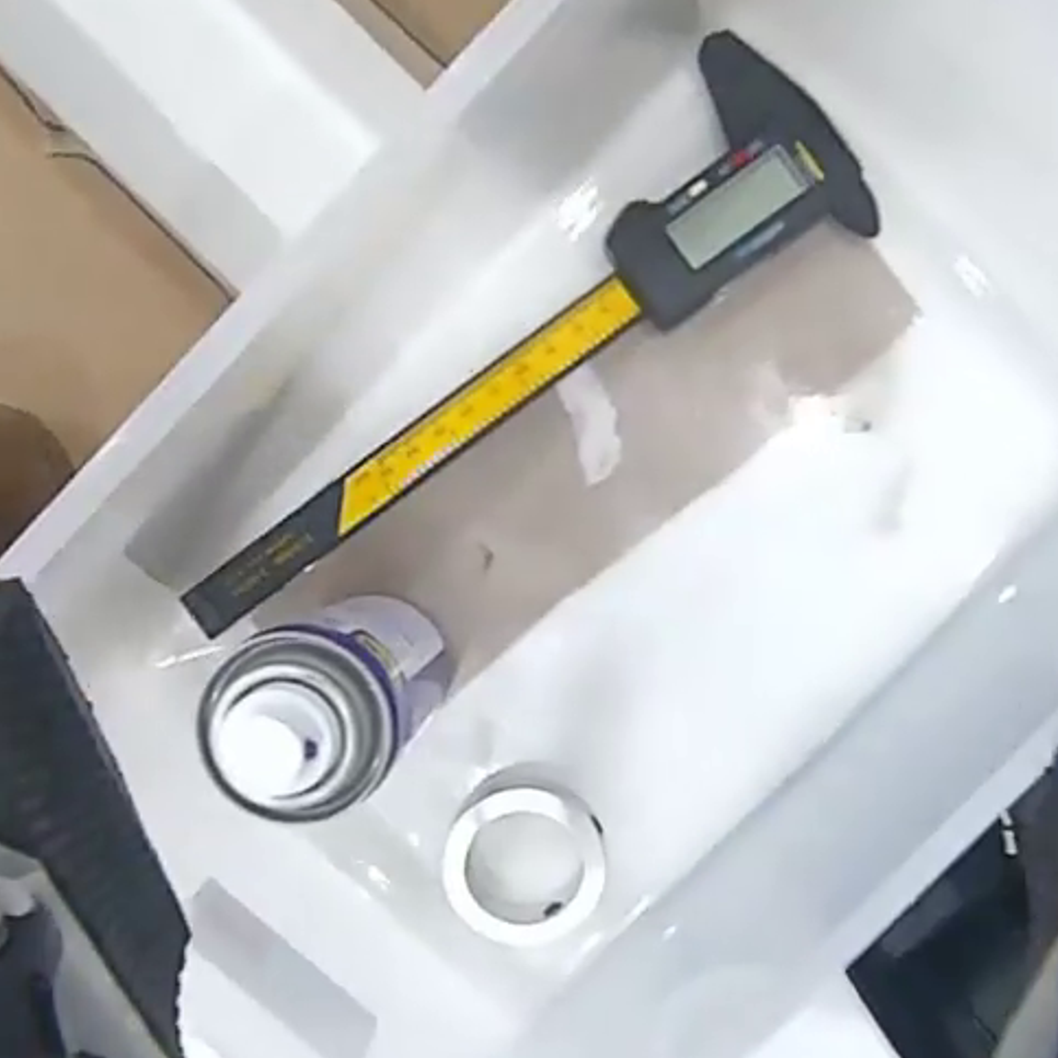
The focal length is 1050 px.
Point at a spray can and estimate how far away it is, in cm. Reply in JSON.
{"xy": [307, 717], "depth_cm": 21.8}
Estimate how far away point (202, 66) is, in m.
0.305
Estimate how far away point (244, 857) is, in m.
0.327
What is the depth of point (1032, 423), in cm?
31.9
